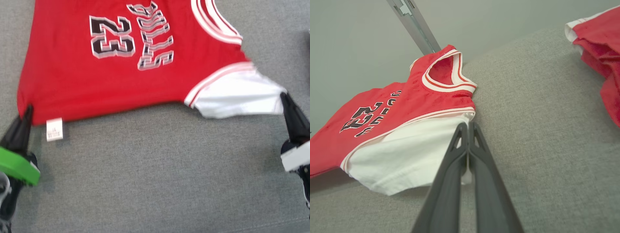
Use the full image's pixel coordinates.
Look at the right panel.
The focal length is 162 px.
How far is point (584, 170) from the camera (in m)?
0.128
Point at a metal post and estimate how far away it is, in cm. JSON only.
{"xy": [413, 22], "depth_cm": 53.2}
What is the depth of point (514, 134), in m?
0.173
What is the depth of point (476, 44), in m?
0.592
